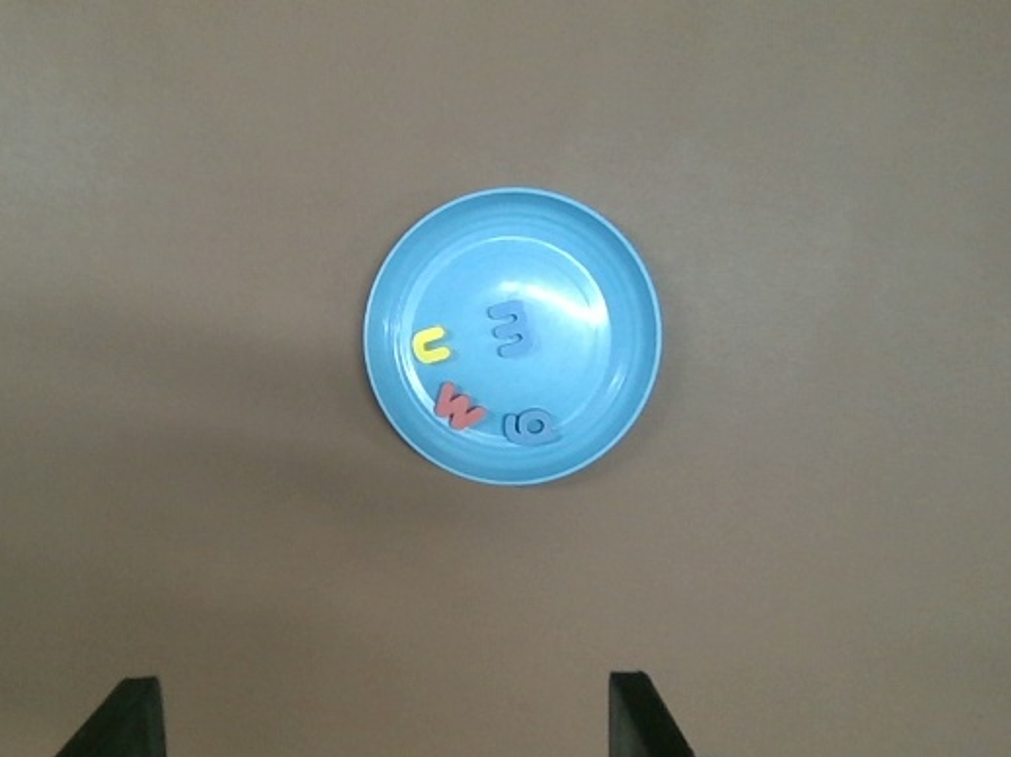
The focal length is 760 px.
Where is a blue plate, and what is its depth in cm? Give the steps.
Position in the image: (514, 328)
Opposite edges: (407, 440), (617, 231)
Span in pixels = sqrt((617 - 407)**2 + (440 - 231)**2) = 296 px
True span ~ 19.7 cm
Depth = focal length * true span / span in pixels = 760 * 19.7 / 296 = 50.6 cm
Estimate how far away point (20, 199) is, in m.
0.546
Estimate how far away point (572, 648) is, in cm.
54.8
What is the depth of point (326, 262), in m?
0.530
